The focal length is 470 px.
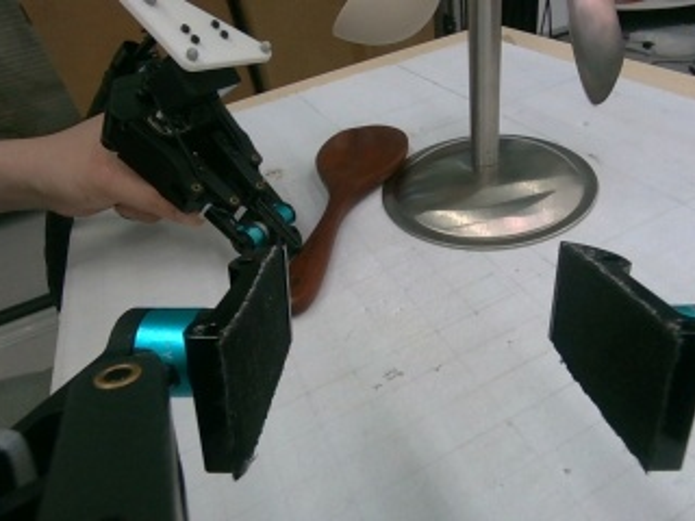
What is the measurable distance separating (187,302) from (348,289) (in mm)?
101

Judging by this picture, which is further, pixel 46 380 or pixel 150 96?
pixel 46 380

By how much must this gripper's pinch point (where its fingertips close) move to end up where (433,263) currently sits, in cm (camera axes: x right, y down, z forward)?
(3.6, -0.4, 16.7)

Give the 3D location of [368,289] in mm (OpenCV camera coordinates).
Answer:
(12, 17, 273)

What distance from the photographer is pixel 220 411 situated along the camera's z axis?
0.233 ft

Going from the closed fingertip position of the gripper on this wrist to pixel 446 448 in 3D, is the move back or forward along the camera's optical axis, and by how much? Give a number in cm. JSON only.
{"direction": "forward", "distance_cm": 7.9}

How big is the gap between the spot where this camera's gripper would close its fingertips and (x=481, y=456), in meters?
0.109

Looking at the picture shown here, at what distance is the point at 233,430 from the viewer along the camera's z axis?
0.237 feet

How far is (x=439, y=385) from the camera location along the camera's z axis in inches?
8.42

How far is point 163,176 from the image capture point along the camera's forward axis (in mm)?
268

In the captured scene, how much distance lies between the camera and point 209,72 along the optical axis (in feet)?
0.842

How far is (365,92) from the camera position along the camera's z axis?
1.688ft

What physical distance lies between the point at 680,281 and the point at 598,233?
0.053 m

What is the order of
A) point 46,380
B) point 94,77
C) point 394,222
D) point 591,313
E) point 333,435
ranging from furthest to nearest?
point 94,77 > point 46,380 > point 394,222 > point 333,435 > point 591,313

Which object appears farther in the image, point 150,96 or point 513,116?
point 513,116

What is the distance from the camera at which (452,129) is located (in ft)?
1.340

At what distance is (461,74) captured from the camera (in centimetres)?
50.2

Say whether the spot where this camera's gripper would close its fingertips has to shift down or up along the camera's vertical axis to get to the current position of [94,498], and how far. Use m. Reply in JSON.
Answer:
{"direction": "down", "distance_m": 0.016}

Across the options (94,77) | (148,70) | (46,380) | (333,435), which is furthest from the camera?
(94,77)

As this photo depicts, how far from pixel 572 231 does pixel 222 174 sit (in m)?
0.220

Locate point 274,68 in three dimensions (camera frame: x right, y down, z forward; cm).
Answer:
(-27.0, -72.3, 178.4)

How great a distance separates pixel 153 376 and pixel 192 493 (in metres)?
0.160

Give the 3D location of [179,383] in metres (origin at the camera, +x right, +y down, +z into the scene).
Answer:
(-0.026, 0.019, 0.074)

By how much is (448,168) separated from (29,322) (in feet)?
4.638

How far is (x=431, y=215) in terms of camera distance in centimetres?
31.0

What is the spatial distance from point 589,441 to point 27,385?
0.363m
